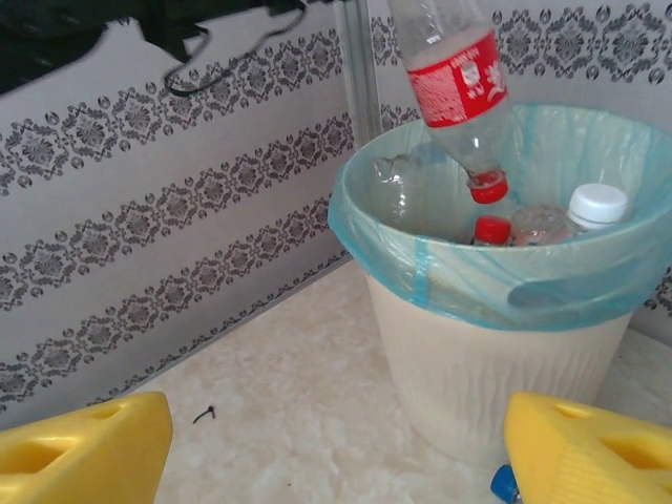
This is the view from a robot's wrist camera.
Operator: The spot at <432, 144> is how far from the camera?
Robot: The depth is 0.462 metres.
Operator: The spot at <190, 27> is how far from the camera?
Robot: The depth is 0.222 metres.
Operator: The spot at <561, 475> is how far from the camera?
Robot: The depth is 0.072 metres.
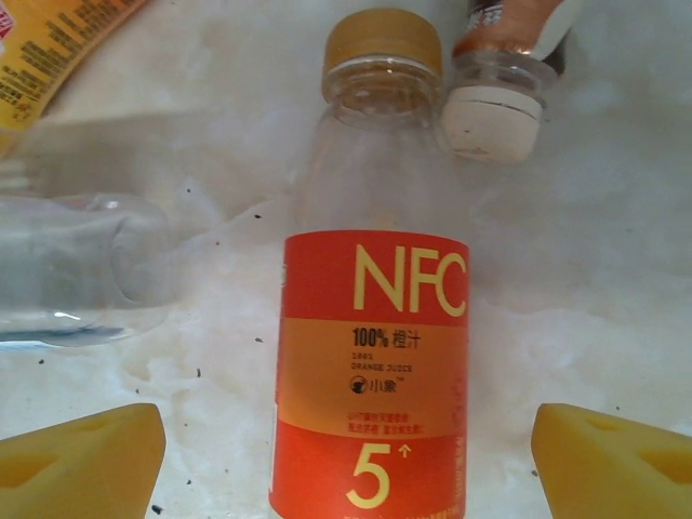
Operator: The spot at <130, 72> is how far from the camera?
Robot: The depth is 0.186 metres.
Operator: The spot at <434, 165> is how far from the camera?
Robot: The depth is 0.132 metres.
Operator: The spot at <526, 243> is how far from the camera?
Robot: The depth is 0.159 metres.
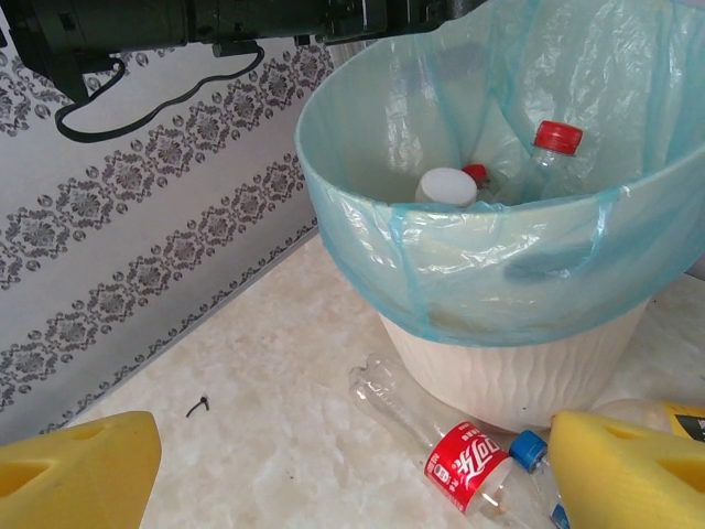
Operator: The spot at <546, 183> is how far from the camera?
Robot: The depth is 0.389 metres.
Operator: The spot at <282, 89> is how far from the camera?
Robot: The depth is 0.622 metres.
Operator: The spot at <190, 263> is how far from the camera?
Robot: The depth is 0.645 metres.
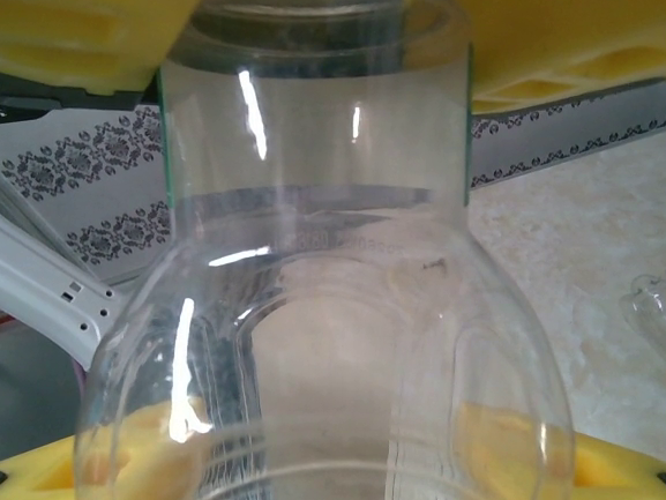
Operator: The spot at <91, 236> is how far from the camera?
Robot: The depth is 0.697 metres.
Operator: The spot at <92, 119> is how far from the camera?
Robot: The depth is 0.588 metres.
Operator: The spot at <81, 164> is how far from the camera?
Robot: The depth is 0.624 metres.
